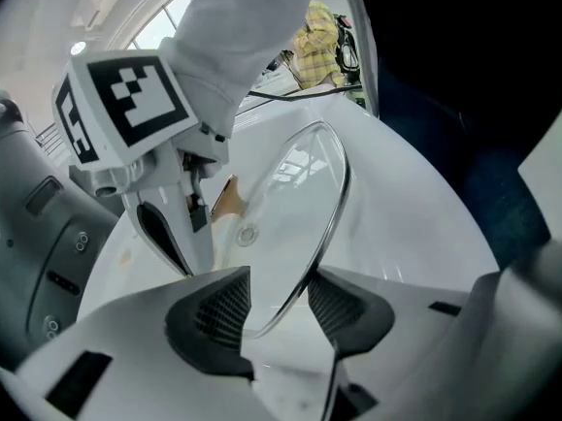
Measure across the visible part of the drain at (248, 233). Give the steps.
True size ~ 5.8 cm
Edge pixels: (238, 244), (255, 226)
Apparent size = sqrt((255 - 238)**2 + (244 - 226)**2) = 25 px
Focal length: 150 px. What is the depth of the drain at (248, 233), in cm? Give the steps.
Distance = focal length * true size / apparent size = 150 * 5.8 / 25 = 34.8 cm
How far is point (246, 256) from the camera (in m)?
0.28
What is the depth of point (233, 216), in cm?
36.8
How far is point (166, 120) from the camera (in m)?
0.09
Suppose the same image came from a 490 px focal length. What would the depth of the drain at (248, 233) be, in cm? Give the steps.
Distance = focal length * true size / apparent size = 490 * 5.8 / 25 = 113.7 cm
